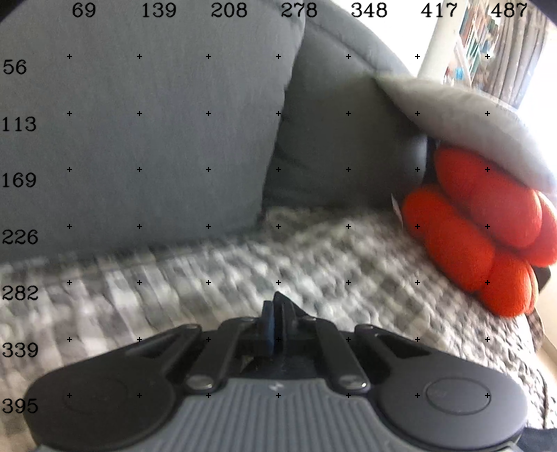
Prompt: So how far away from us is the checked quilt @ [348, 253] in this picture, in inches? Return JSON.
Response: {"value_in": 11.2}

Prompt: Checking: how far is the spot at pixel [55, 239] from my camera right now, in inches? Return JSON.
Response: {"value_in": 5.0}

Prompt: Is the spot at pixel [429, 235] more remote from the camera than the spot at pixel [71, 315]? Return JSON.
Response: {"value": true}

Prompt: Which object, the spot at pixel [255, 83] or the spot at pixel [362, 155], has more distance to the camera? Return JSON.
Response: {"value": "spot at pixel [362, 155]"}

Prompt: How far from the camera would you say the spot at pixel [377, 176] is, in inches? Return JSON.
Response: {"value_in": 16.3}

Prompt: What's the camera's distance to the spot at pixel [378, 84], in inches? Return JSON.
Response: {"value_in": 14.5}

